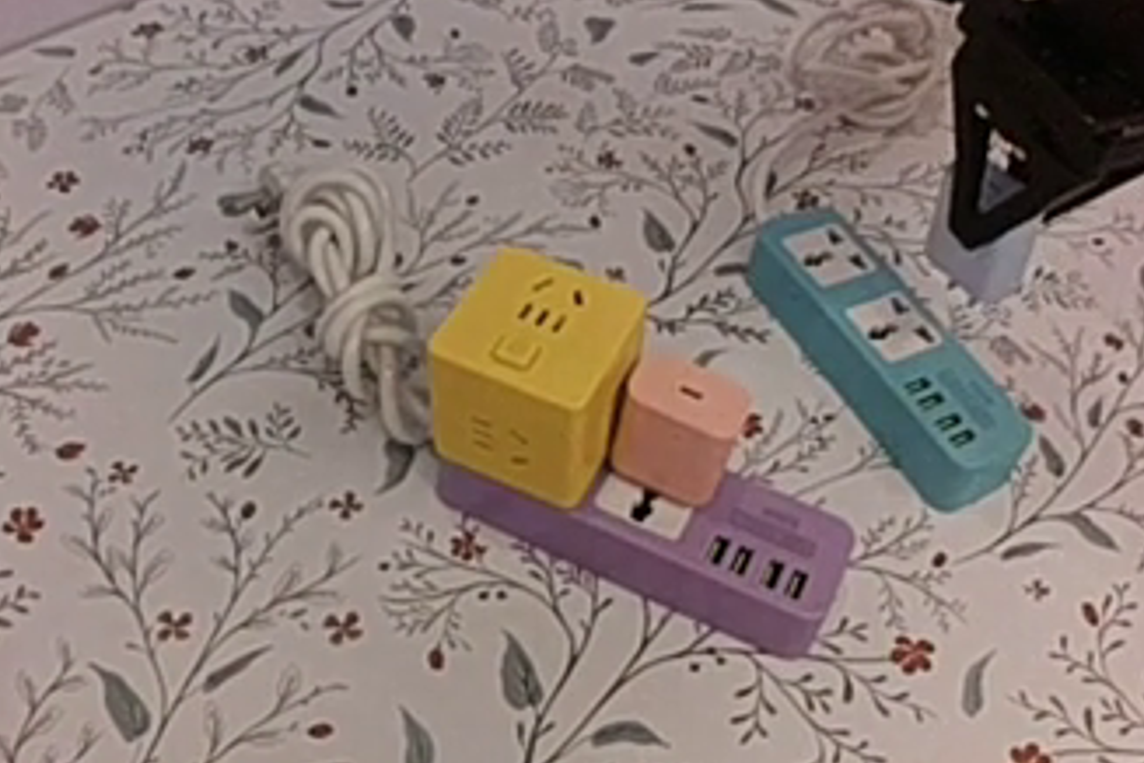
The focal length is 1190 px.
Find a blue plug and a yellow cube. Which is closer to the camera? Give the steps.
Blue plug: pixel (946, 421), depth: about 46.9 cm
Yellow cube: pixel (533, 355), depth: about 39.6 cm
Compare the depths: 39.6 < 46.9
Closer: yellow cube
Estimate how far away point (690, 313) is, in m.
0.545
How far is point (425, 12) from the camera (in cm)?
70.7
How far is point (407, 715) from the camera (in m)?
0.404
